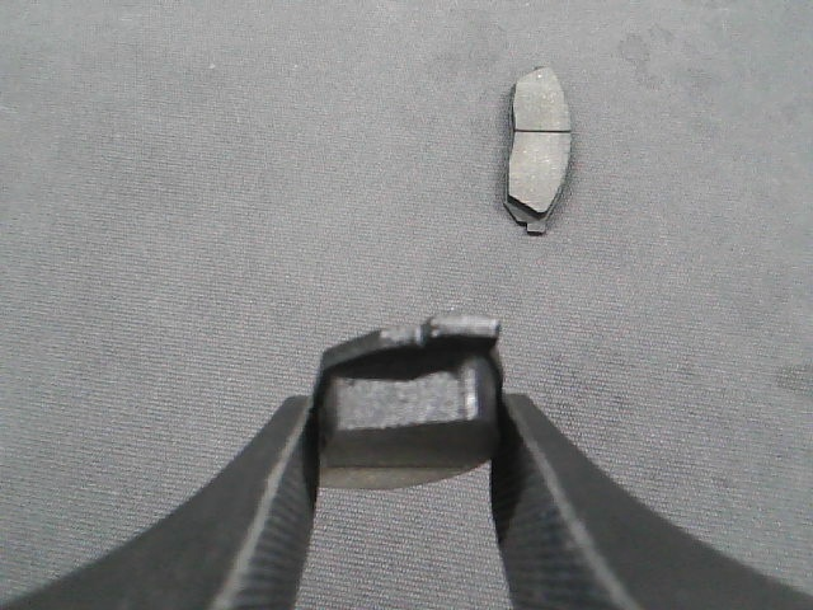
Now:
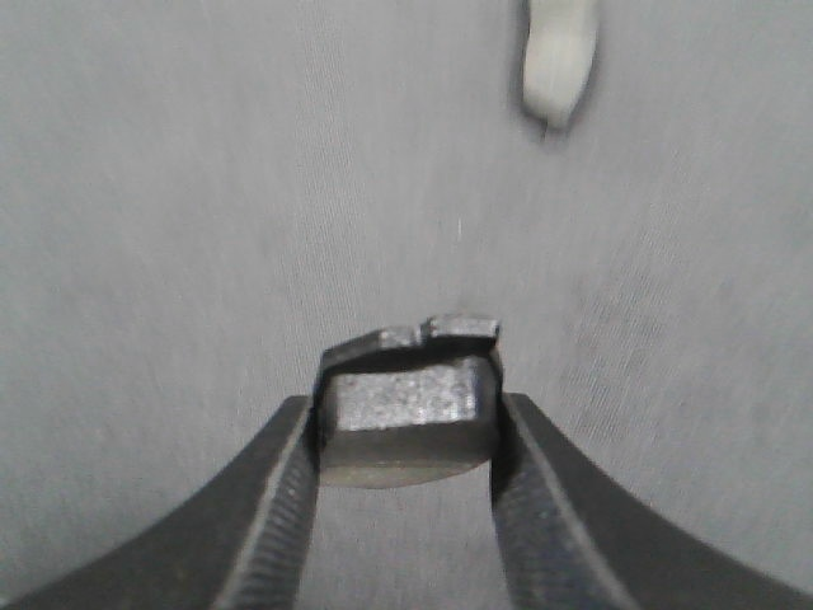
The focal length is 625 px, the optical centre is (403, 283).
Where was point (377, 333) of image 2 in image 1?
moved
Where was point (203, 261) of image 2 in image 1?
[223, 333]
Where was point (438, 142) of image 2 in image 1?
[434, 236]
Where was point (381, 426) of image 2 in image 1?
moved
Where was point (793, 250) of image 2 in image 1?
[744, 335]
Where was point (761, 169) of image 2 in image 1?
[712, 265]
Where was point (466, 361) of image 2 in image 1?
moved
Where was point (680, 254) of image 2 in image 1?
[645, 336]
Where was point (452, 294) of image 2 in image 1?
hidden
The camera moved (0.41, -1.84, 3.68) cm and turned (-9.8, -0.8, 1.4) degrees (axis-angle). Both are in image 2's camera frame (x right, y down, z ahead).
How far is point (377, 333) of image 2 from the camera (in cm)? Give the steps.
Same point in image 1: it moved, so can't triangulate
Depth by eye ≈ 11.2 cm
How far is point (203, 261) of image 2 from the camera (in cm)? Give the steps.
Same point in image 1: (223, 333)
Lens distortion: small
Corrected for the turn = (223, 333) rotated by (9.8, 0.8, -1.4) degrees = (232, 230)
Shift in y = 230 - 261 = -31 px
Pixels from centre = 230 - 283 = -53 px
Depth = (focal length × move down - pixels from centre × move ahead) / shift = (625 × (-1.84) - (-53) × 3.68) / (-31) = (-1150 - (-195.04)) / (-31) = -954.96 / (-31) = 30.8 cm
